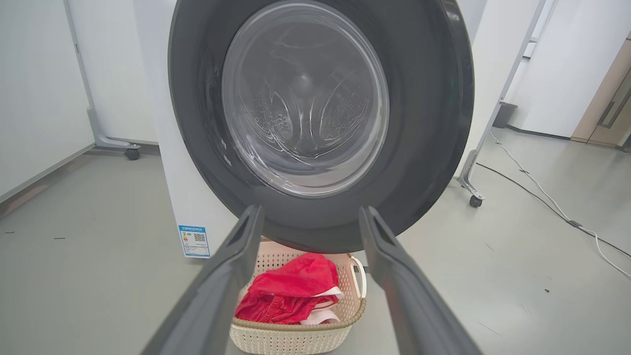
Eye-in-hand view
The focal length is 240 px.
Depth of the basket at (x=296, y=337) from the viewer? Roughly is fine. Answer: 450 millimeters.
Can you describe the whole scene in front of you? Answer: I'm facing a white front-loading washing machine with a round, dark-rimmed door, in a room with pale walls and a grey floor. Below the door sits a beige basket holding red and white fabric. Cables run across the floor on the right, and my two gripper fingers reach in from the bottom of the view.
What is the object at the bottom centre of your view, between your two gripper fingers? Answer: A woven-look laundry basket
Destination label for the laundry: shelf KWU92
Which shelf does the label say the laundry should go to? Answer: Shelf KWU92
From this vantage point, how far off is the spot at (x=73, y=115)? Roughly is fine. Answer: 942 millimeters.
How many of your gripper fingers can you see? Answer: Two
Which one is more in the foreground, the door at (x=434, y=124) or the spot at (x=203, y=88)? Answer: The door at (x=434, y=124).
